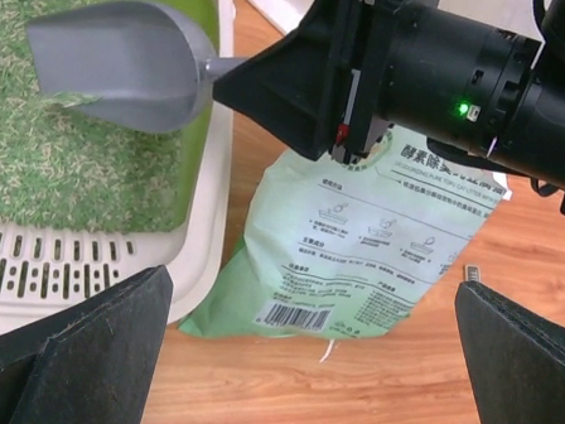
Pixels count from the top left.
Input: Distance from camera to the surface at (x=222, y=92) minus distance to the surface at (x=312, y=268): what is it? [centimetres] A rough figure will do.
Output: -12 cm
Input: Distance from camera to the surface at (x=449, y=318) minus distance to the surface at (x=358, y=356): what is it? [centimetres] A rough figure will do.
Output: 8 cm
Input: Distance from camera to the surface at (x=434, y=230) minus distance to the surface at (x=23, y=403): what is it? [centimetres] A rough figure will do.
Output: 34 cm
